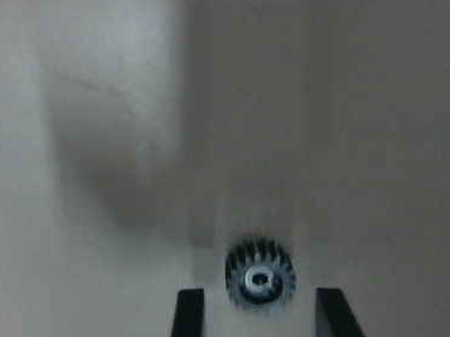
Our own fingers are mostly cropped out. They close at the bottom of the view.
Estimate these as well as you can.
the small black bearing gear up/down offset (gripper frame): 0.4 cm up
